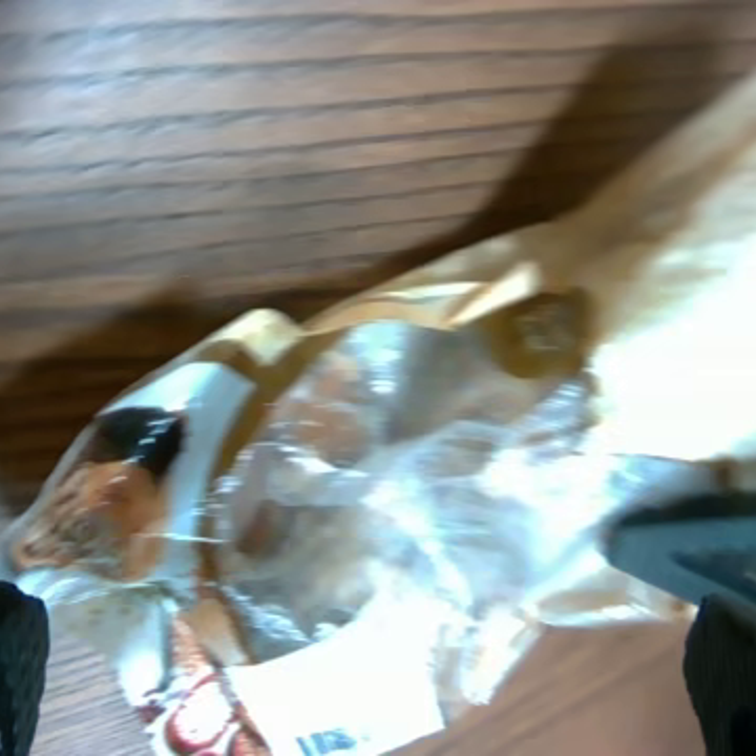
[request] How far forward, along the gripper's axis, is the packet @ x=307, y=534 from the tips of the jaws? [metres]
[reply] About 0.034 meters
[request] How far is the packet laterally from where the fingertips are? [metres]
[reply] Left 0.009 meters
